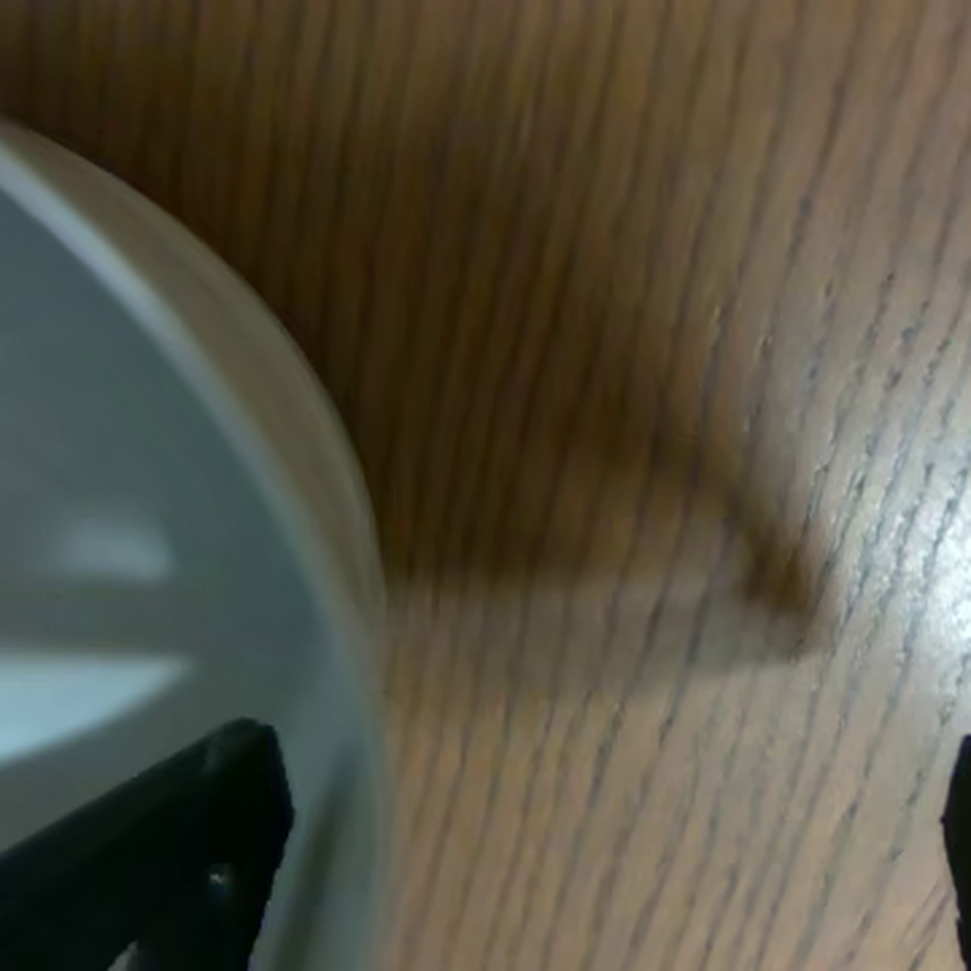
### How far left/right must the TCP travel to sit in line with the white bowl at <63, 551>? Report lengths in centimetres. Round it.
6 centimetres to the left

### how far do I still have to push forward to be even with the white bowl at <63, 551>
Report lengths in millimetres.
roughly 19 millimetres

